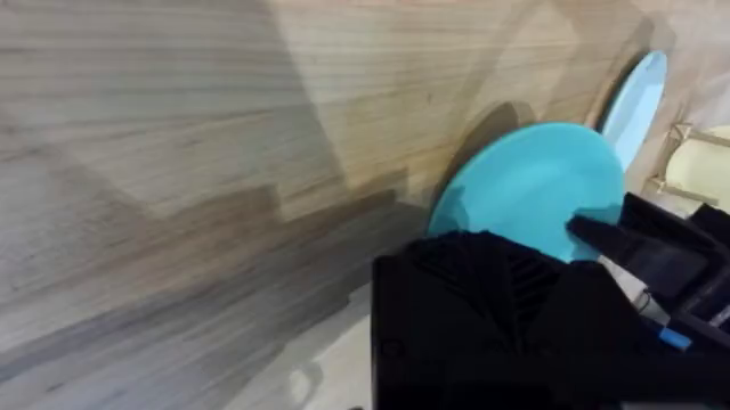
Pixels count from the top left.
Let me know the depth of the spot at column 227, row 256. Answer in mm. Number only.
127
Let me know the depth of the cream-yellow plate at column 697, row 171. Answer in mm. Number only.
488
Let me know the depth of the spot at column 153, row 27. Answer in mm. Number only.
90
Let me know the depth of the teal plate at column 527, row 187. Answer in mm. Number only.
209
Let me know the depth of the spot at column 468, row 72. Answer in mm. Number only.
173
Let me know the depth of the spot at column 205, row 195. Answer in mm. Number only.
114
